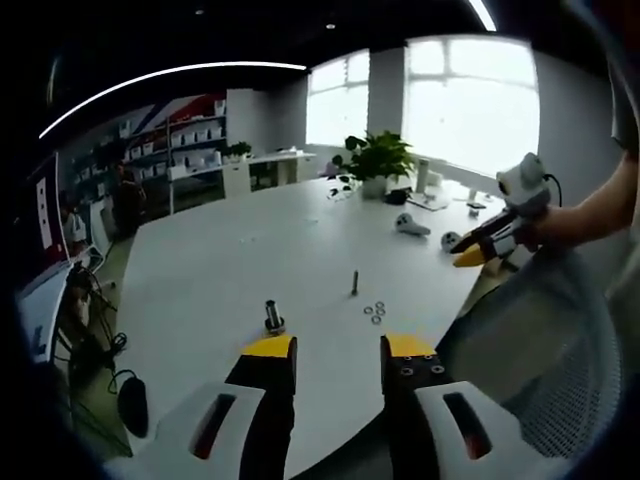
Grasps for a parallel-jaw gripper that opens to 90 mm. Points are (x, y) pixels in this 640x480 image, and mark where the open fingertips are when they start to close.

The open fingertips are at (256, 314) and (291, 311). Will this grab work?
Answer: Yes

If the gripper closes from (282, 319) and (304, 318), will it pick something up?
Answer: No

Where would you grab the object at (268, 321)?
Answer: [[262, 325], [282, 307]]

